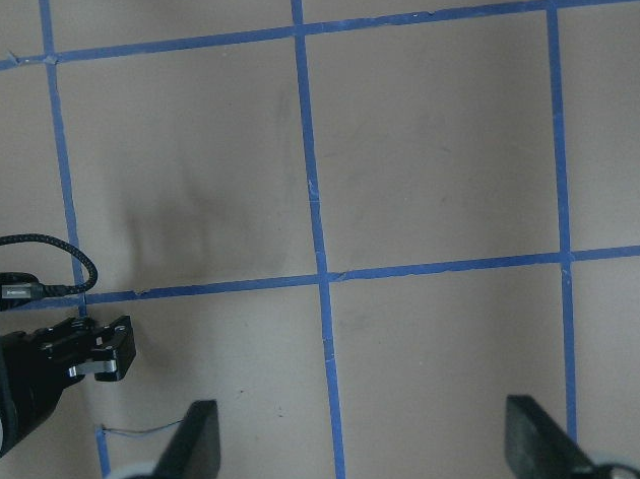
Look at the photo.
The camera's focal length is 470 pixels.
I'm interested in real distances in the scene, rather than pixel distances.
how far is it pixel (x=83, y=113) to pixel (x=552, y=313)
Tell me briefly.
Around 50.1 centimetres, point to point.
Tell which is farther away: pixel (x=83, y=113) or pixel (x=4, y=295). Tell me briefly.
Pixel (x=83, y=113), I'd say.
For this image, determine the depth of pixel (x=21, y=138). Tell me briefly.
46.8 centimetres, roughly.
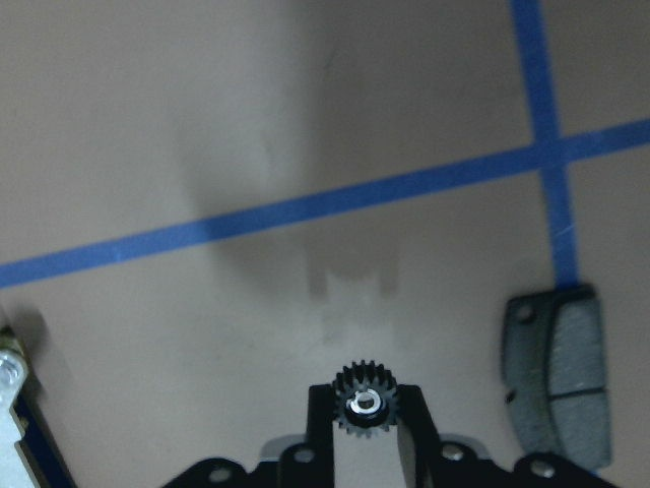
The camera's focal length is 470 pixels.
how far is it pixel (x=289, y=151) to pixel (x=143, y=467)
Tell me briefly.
Around 16.1 centimetres, point to point.
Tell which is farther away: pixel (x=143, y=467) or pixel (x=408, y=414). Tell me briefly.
Pixel (x=143, y=467), I'd say.
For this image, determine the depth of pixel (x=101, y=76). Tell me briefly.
16.4 centimetres, roughly.
